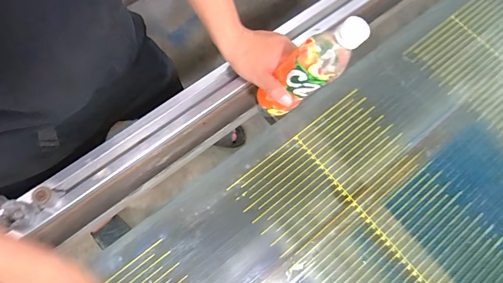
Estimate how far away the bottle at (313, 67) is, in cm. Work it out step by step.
Endpoints: (257, 103), (369, 25)
True size: about 18.1 cm
Apparent size = sqrt((369 - 257)^2 + (103 - 25)^2) = 136 px
Focal length: about 350 px
Depth = focal length * true size / apparent size = 350 * 18.1 / 136 = 46.6 cm
